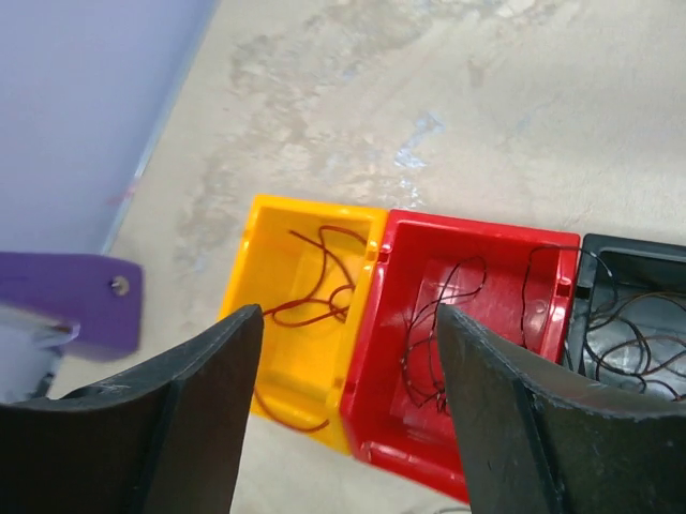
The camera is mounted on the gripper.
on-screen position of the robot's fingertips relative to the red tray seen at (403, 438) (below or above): Above
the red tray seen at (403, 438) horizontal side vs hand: Right
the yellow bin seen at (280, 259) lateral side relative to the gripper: Left
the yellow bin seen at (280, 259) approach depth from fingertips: 0.16 m
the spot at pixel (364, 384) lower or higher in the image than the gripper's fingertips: Lower
